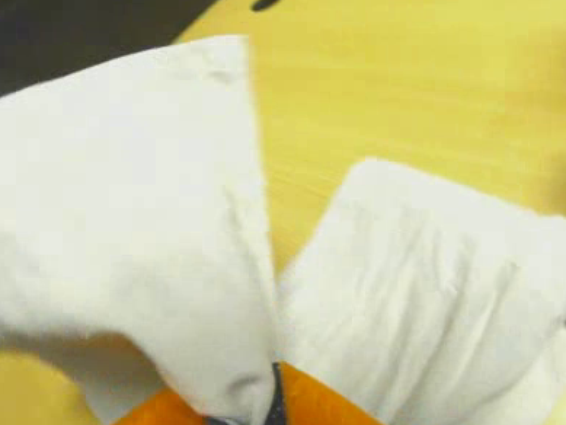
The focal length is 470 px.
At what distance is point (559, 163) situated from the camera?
27.1 centimetres

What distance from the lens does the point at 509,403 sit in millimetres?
174

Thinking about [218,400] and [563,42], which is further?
[563,42]

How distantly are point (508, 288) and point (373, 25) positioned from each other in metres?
0.403

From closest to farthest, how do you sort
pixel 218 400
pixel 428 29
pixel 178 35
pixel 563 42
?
pixel 218 400, pixel 563 42, pixel 428 29, pixel 178 35

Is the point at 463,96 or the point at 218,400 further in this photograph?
the point at 463,96

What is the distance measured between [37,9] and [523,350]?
0.615 meters

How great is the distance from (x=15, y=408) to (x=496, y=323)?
0.439m

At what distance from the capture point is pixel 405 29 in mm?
450

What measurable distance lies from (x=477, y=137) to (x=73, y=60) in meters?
0.526

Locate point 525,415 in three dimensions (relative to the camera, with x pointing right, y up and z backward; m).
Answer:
(0.110, -0.107, -0.171)

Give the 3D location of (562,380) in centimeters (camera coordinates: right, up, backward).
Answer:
(13.1, -9.3, -17.8)

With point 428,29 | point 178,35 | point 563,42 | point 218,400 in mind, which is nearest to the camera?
point 218,400

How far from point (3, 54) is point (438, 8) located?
1.705 ft

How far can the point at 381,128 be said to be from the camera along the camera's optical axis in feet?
1.236

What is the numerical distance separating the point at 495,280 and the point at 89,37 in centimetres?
60.2

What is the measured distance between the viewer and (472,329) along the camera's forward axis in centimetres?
19.1

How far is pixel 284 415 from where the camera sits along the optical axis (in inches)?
4.31

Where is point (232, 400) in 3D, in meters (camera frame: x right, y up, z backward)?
(-0.013, -0.059, -0.117)

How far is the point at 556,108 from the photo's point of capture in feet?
0.975

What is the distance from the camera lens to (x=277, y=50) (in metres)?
0.542

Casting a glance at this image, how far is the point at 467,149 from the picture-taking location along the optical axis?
0.319 metres
